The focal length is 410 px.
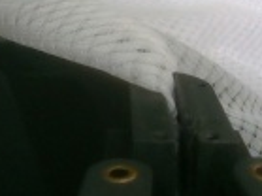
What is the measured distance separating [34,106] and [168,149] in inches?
3.77

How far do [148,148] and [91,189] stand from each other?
0.017 metres

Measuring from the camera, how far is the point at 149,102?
9.9 centimetres

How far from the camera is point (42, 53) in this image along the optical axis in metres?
0.169

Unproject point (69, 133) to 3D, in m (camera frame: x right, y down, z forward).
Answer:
(-0.024, 0.013, 0.157)

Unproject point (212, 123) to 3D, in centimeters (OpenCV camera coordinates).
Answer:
(1.7, 0.5, 8.8)

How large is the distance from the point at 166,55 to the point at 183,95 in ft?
0.126

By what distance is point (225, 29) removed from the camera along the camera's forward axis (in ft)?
1.048

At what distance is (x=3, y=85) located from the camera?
0.172 m

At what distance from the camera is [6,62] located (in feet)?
0.589

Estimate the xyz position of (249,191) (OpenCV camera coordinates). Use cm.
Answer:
(1.9, 1.5, 6.6)

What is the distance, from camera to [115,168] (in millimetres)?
74

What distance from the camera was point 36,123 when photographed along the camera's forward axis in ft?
0.535

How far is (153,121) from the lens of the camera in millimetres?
90

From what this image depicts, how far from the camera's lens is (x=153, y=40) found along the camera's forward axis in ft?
0.472
